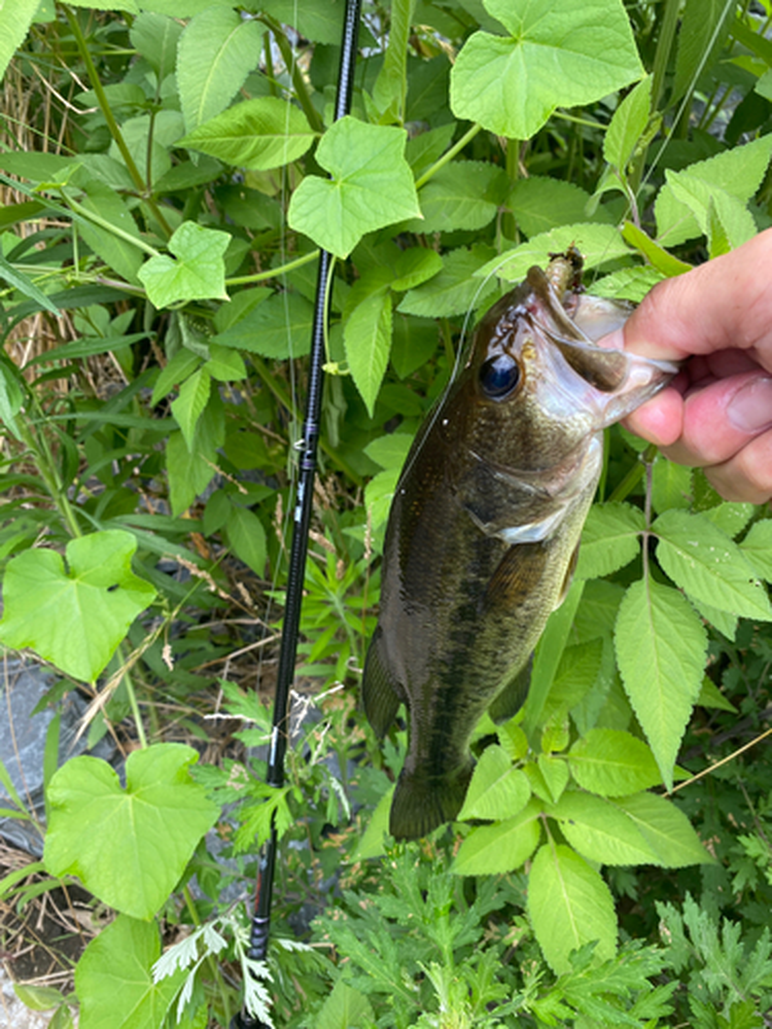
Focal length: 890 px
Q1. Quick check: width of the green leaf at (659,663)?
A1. ~4.1 centimeters.

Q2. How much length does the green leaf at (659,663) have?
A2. ~10.0 centimeters.

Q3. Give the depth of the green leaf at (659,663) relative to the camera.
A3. ~42.3 centimeters.

